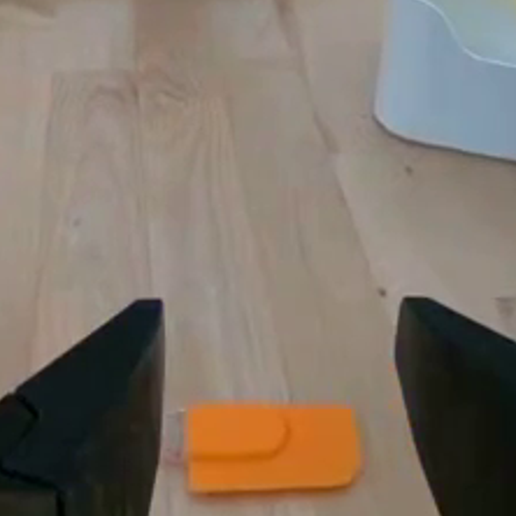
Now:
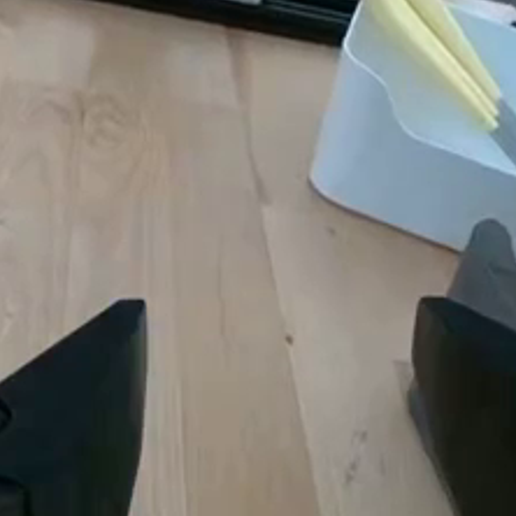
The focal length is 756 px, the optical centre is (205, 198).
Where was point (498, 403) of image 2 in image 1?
on the gripper
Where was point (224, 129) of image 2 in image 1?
[279, 81]
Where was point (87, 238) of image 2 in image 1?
[163, 223]
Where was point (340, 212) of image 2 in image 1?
[413, 148]
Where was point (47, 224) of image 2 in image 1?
[122, 216]
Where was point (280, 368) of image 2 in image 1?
[378, 325]
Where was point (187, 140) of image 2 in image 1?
[244, 101]
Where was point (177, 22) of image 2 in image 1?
out of view
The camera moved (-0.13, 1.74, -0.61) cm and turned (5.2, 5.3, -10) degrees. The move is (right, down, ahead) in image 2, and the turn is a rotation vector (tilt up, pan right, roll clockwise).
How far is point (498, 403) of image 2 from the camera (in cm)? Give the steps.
In image 1: it moves with the camera, so can't triangulate
Depth by eye ≈ 8.1 cm
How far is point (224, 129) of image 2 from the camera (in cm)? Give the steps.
In image 1: (279, 81)
Lens distortion: small
Without the rotation = (279, 81) rotated by (-5.2, -5.3, 10) degrees = (222, 159)
Parallax in y = 159 - 129 = 30 px
Pixels from centre = 159 - 198 = -39 px
Depth = (focal length × move down - pixels from centre × move ahead) / parallax = (756 × 1.74 - (-39) × (-0.61)) / 30 = (1315.44 - 23.79) / 30 = 1291.65 / 30 = 43.1 cm
